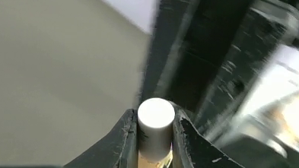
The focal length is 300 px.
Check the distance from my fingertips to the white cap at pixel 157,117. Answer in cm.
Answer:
2.3 centimetres
